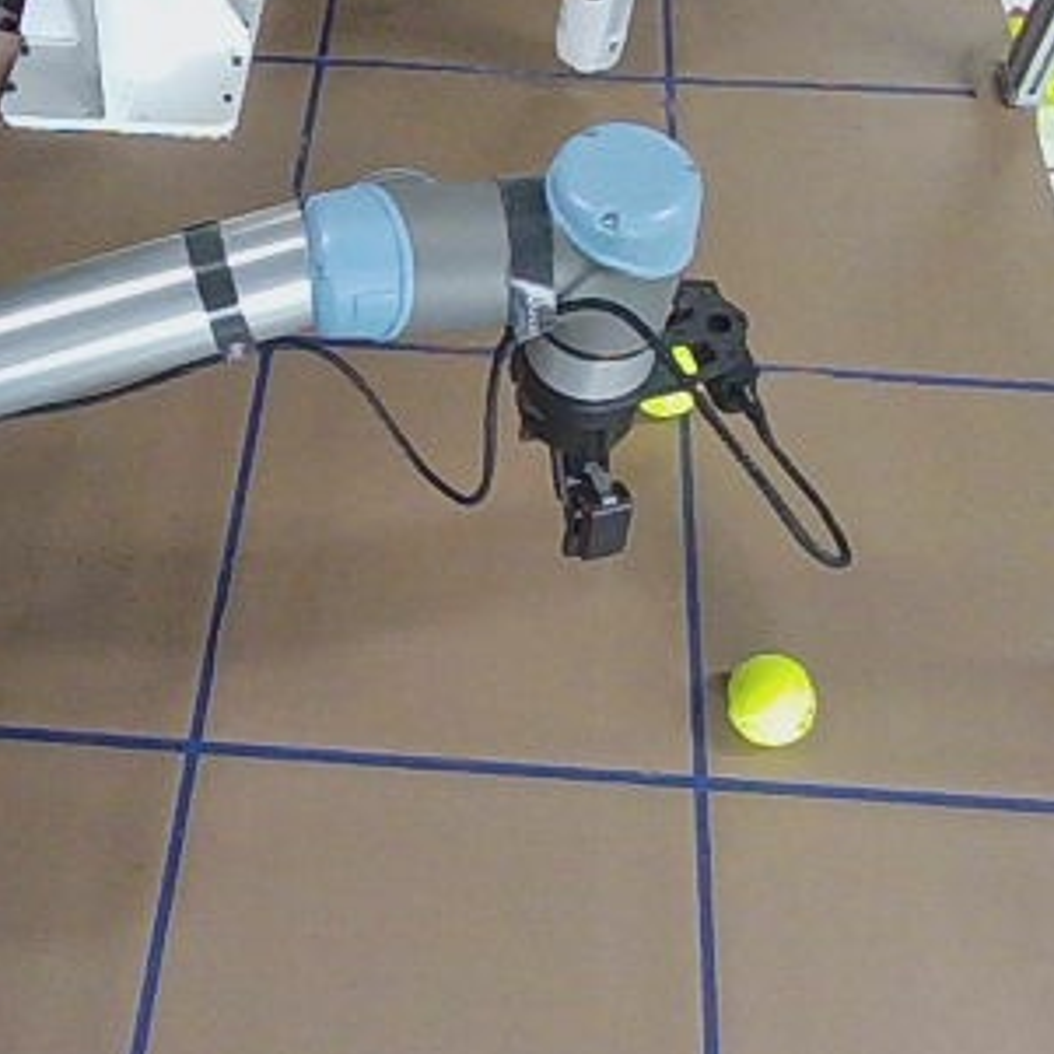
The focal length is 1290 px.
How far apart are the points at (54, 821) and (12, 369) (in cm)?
43.1
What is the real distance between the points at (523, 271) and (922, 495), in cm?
68.3
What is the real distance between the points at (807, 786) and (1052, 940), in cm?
19.5
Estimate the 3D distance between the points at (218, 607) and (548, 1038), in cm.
41.8
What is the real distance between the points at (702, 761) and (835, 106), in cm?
77.5
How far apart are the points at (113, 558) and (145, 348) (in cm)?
43.1
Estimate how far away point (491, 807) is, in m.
0.994
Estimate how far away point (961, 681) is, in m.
1.057
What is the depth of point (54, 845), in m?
0.978
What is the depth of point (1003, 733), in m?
1.031
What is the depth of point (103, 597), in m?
1.096
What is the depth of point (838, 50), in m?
1.495
